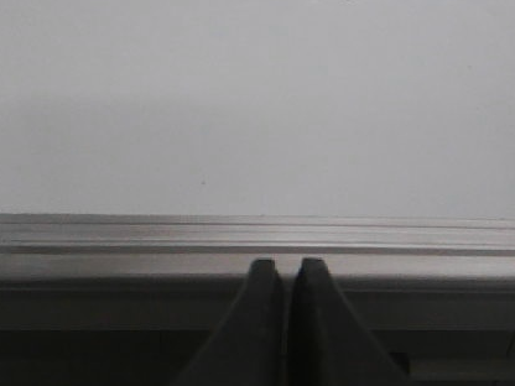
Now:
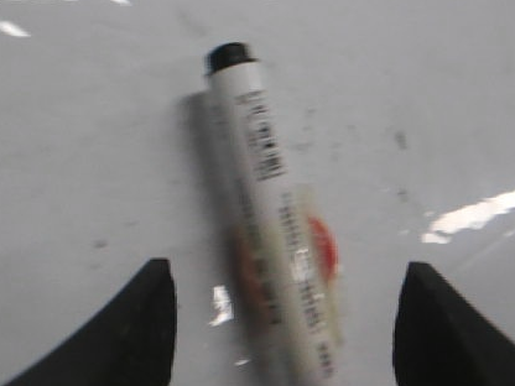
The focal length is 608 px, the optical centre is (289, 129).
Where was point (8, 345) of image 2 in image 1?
[483, 22]
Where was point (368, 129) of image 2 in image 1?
out of view
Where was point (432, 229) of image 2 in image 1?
out of view
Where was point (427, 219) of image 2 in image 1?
out of view
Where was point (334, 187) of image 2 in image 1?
out of view
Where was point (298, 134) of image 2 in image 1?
out of view
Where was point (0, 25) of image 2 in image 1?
out of view
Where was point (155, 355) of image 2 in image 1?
on the gripper
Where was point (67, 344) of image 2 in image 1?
on the gripper
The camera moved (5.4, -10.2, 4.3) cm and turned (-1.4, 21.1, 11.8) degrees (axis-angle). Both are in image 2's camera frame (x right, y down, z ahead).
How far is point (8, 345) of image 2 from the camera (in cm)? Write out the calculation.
Same point in image 1: (483, 22)
Lens distortion: small
Corrected for the turn = (483, 22) rotated by (1.4, -21.1, -11.8) degrees = (228, -2)
Parallax in y = -2 - 345 = -347 px
Pixels from centre = -2 - 129 = -131 px
Depth = (focal length × move down - pixels from centre × move ahead) / parallax = (608 × (-10.2) - (-131) × 4.3) / (-347) = (-6201.6 - (-563.3)) / (-347) = -5638.3 / (-347) = 16.2 cm
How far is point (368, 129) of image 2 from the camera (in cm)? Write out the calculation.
Same point in image 1: out of view, so can't triangulate
Depth by eye ≈ 21.6 cm
